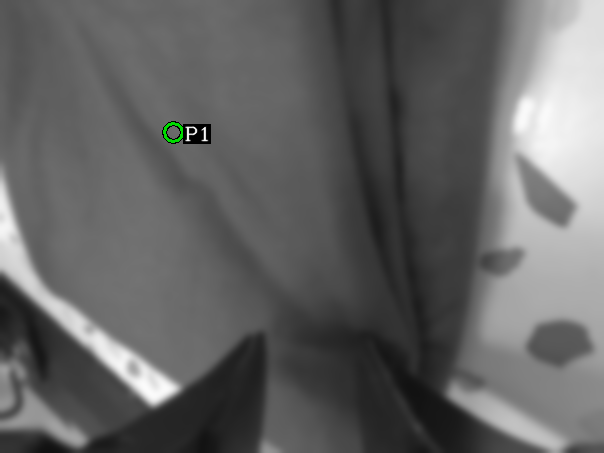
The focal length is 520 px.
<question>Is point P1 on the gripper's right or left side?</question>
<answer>Left</answer>
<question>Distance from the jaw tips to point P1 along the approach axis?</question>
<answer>Roughly 4.9 centimetres</answer>
